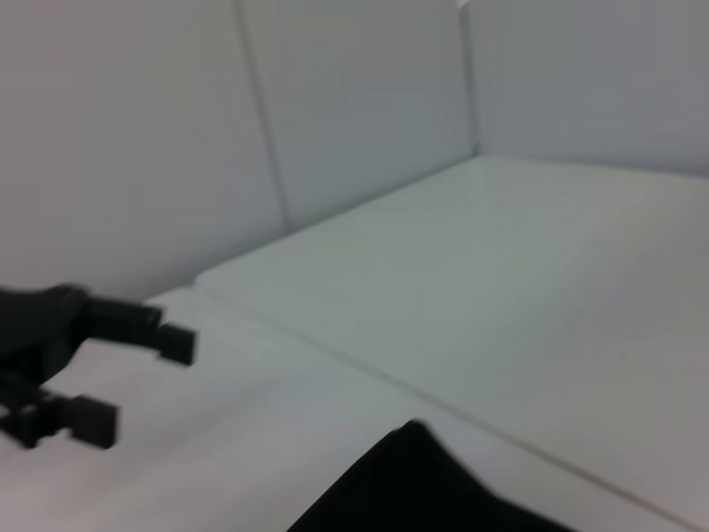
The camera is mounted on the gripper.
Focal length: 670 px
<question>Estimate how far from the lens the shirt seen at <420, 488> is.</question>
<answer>Roughly 0.423 metres.</answer>
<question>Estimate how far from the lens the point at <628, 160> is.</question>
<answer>Roughly 0.985 metres.</answer>
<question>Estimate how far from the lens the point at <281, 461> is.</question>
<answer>Roughly 0.487 metres.</answer>
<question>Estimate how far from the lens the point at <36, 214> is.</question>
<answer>Roughly 0.770 metres.</answer>
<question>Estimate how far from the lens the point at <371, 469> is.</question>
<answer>Roughly 0.444 metres.</answer>
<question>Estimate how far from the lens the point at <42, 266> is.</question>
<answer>Roughly 0.789 metres.</answer>
